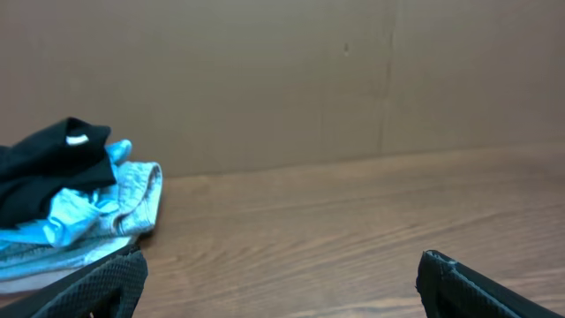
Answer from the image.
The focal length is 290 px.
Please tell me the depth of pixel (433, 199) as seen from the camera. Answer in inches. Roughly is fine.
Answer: Along the camera's viewing axis, pixel (433, 199) is 20in out.
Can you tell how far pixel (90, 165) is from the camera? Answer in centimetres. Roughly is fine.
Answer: From the lens, pixel (90, 165) is about 40cm away.
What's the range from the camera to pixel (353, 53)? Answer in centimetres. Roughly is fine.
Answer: The depth of pixel (353, 53) is 59cm.
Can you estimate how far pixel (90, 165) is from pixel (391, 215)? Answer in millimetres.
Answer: A straight line from pixel (391, 215) to pixel (90, 165) would be 466mm long.
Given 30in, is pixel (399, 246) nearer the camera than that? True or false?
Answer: True
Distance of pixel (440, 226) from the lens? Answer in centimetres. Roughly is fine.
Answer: The estimated depth of pixel (440, 226) from the camera is 45cm.
